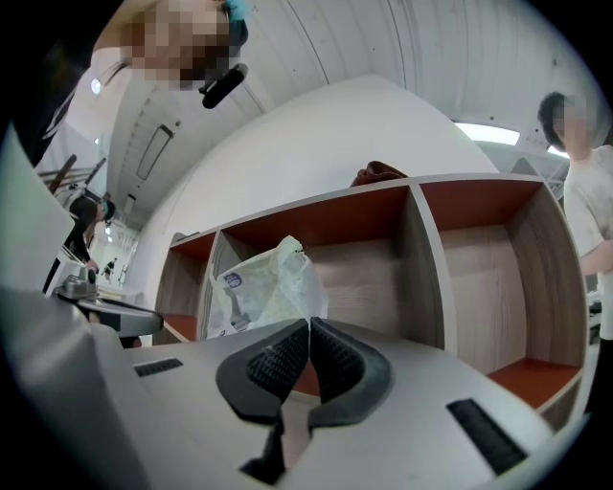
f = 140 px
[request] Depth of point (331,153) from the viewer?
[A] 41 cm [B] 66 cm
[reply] [A]
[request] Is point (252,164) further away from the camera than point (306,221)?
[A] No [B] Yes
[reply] [B]
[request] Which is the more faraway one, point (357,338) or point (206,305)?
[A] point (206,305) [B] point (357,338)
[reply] [A]
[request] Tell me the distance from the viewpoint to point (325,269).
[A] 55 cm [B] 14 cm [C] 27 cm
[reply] [C]
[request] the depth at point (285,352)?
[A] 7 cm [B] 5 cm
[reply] [A]
